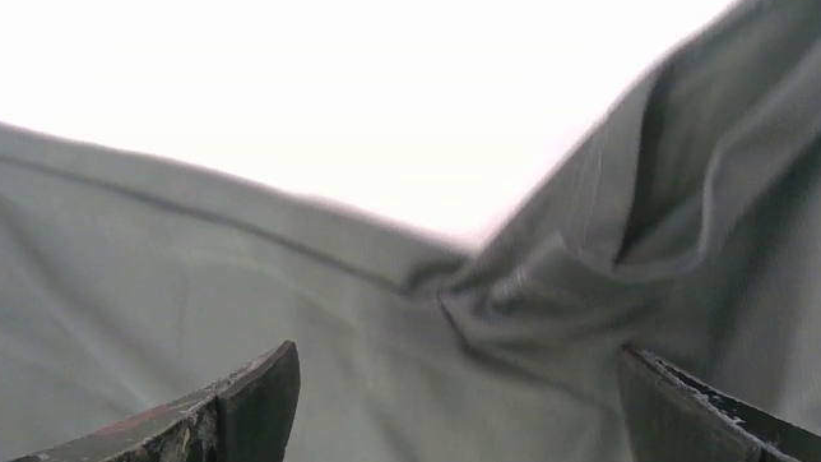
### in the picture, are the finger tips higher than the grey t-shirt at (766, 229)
No

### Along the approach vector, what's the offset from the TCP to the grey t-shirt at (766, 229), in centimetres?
About 2.2 centimetres

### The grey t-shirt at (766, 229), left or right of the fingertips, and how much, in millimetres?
81 millimetres to the right

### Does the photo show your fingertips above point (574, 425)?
Yes

